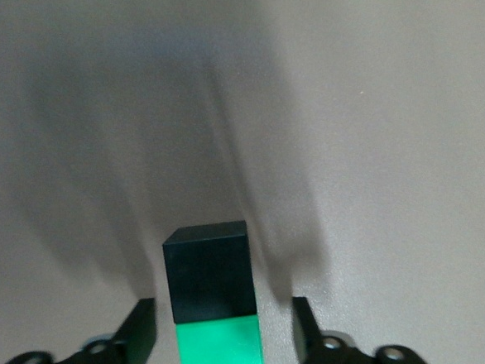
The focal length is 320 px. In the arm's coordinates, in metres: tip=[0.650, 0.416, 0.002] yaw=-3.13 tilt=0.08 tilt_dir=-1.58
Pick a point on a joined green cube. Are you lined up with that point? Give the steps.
Joined green cube: pixel (219, 353)
Spot straight below the gripper: (223, 309)
Offset right in the image: about 0.001 m
Offset up in the image: about 0.001 m
Image right, in the arm's axes = (cos(yaw), sin(yaw)) = (cos(-3.13), sin(-3.13)) = (-1.000, -0.012)
Image up, in the arm's axes = (-sin(yaw), cos(yaw)) = (0.012, -1.000)
Move = offset right * image right + offset up * image up = 0.001 * (-1.000, -0.012) + 0.001 * (0.012, -1.000) = (-0.001, -0.001) m
New position = tip + move = (0.650, 0.416) + (-0.001, -0.001) = (0.649, 0.415) m
Distance to move = sqrt((-0.001)^2 + (-0.001)^2) = 0.001 m
Lined up (within 0.02 m)? 0.001 < 0.02, so yes
